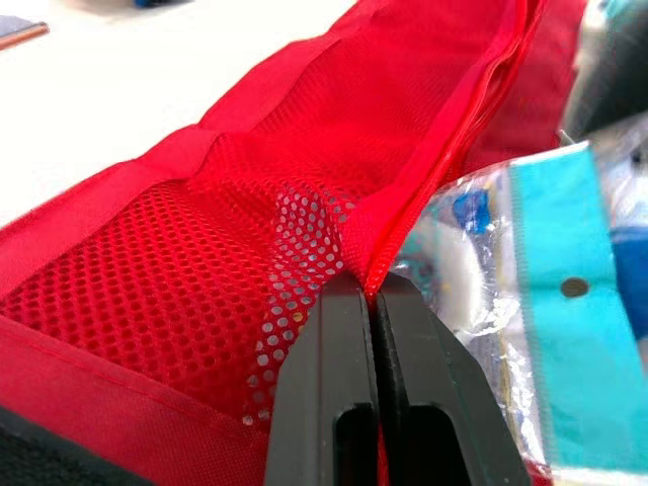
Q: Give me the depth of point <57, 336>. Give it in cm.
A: 9.4
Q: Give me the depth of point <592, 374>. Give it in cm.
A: 8.1
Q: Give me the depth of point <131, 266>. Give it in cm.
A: 10.9
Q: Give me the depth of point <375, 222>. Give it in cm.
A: 9.6
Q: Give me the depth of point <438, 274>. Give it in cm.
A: 10.3
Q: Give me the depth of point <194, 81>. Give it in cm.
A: 24.4
